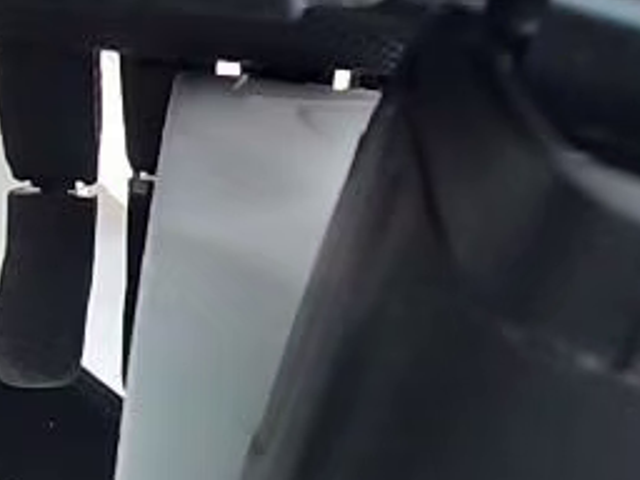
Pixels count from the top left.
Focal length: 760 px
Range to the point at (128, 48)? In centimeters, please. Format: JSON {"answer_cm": 9.5}
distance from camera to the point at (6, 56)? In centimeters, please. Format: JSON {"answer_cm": 12.6}
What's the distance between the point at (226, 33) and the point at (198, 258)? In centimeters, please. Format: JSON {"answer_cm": 2.6}
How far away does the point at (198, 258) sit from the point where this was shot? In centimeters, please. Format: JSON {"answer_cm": 8.8}
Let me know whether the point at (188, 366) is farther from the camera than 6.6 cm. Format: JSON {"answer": true}
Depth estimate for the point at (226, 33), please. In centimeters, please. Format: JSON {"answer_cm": 8.5}
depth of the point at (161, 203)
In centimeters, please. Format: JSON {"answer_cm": 9.0}
